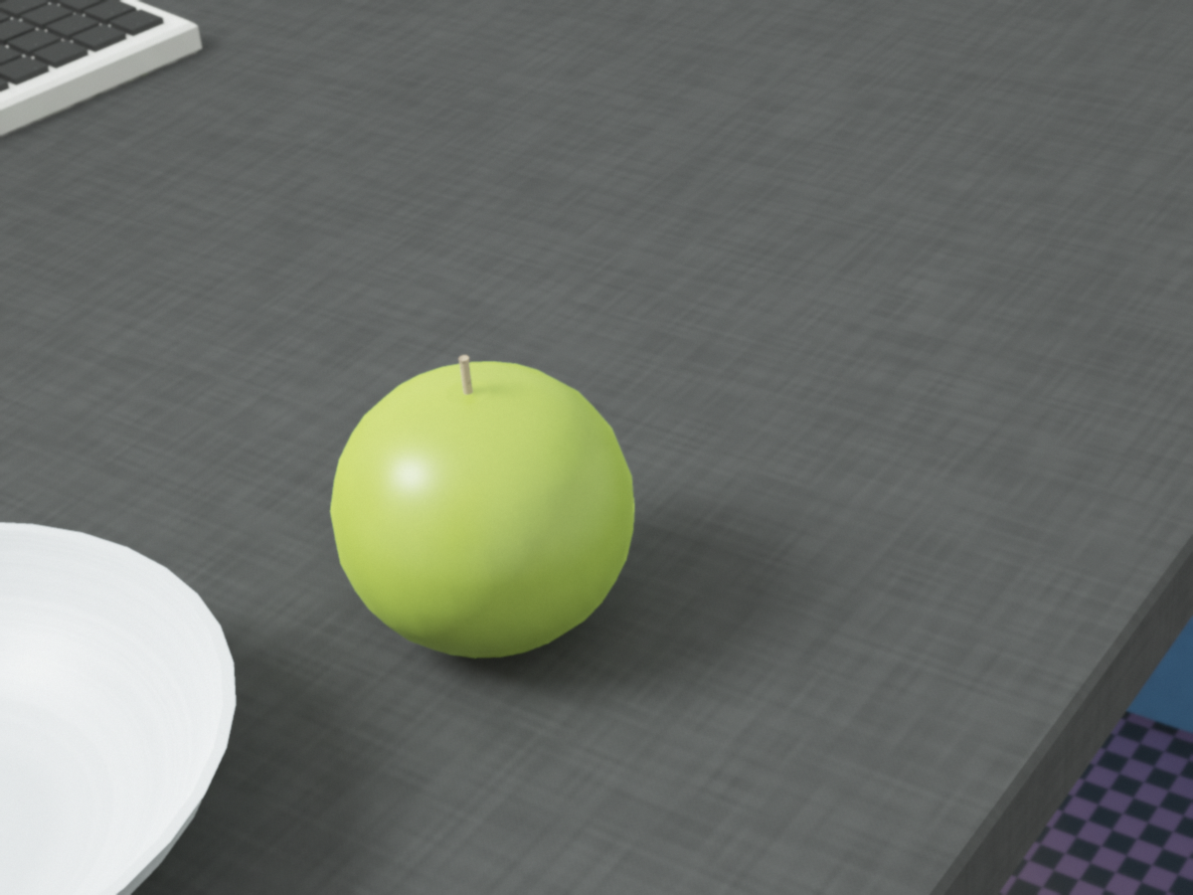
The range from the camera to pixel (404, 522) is 55.7 centimeters.
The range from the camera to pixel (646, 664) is 59.1 centimeters.
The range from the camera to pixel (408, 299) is 75.9 centimeters.
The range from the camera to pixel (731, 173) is 81.6 centimeters.
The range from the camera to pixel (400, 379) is 71.7 centimeters.
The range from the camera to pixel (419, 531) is 55.5 centimeters.
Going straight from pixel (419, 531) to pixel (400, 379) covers 16.9 centimeters.
